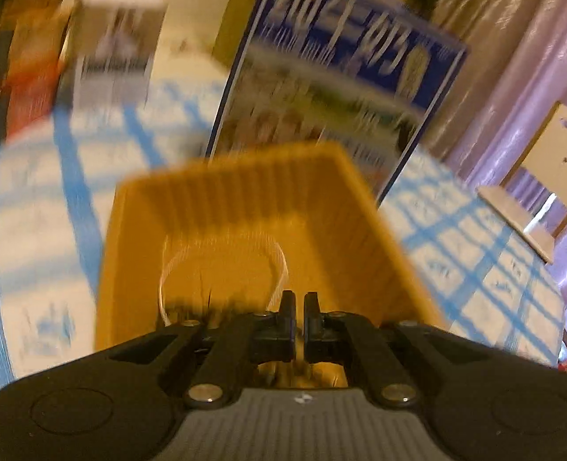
camera-to-point at x=238, y=212 distance (cm) ... 31.0
the point at x=498, y=67 vs the point at x=383, y=68 closest ... point at x=383, y=68
farther item, the point at x=498, y=340 vs the point at x=409, y=272 ... point at x=498, y=340
depth excess of the point at x=395, y=35 over the point at x=57, y=363 (cm) ... 9.1
distance from the point at x=498, y=340 to the point at x=383, y=68 (cm) ... 37.7
Euclidean distance the point at x=57, y=363 to the point at x=395, y=35 (cm) ... 40.8
